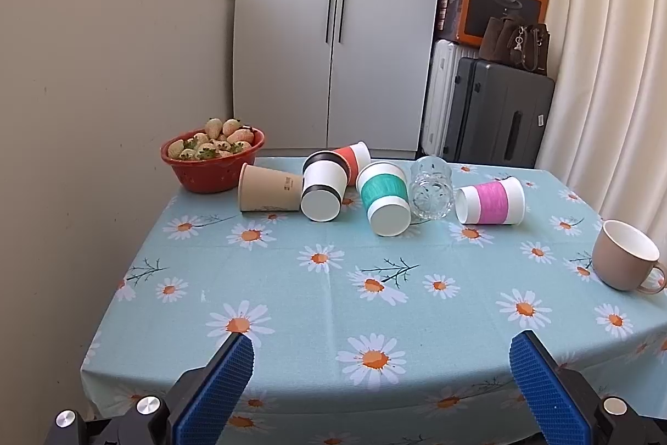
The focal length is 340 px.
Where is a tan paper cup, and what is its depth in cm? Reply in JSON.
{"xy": [268, 188], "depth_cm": 44.2}
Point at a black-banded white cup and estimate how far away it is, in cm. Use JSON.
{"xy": [322, 190], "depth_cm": 43.7}
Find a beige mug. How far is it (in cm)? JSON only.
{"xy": [624, 256], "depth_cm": 36.6}
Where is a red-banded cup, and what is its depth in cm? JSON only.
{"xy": [353, 157], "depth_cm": 52.9}
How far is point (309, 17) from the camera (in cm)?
135.8
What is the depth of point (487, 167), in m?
0.727
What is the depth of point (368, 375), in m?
0.274
